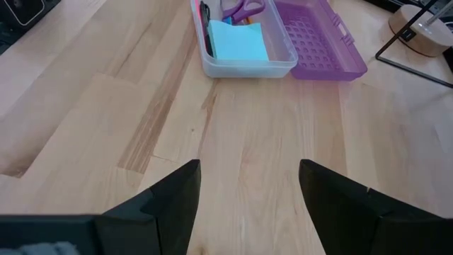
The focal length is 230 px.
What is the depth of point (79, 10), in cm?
29.5
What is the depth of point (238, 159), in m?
0.255
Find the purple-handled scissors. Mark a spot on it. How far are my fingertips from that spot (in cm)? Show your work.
Where the fingertips would meet: at (250, 167), depth ≈ 10.9 cm
Purple-handled scissors: at (236, 11), depth ≈ 35.3 cm
Ahead = object depth - fingertip depth = 35.3 - 10.9 = 24.4 cm
Right of the fingertips ≈ 0.3 cm
Down from the fingertips ≈ -20.0 cm
Distance = √(ahead² + right² + down²) = √(24.4² + 0.3² + (-20.0)²) = 31.6 cm
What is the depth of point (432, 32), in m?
0.488
